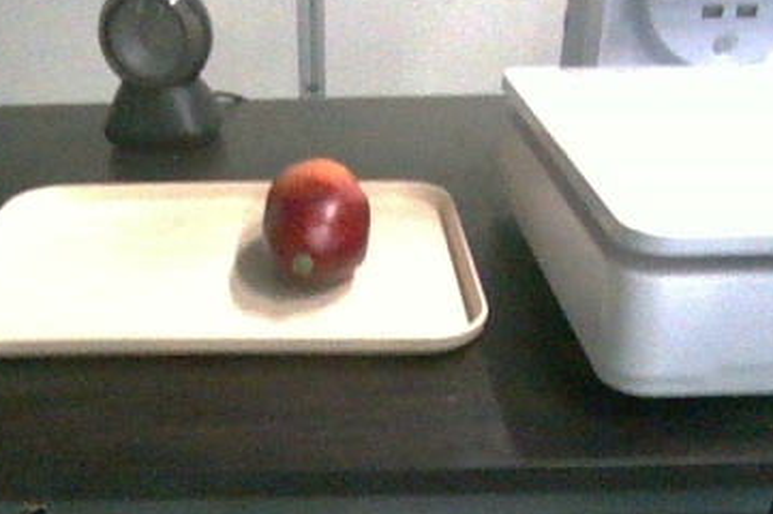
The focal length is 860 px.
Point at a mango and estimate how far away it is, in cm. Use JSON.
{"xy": [315, 221], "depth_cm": 46.3}
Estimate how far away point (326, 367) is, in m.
0.423
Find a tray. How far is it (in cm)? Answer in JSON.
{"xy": [120, 275], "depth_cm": 51.3}
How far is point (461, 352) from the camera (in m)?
0.431
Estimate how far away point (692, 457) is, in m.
0.352
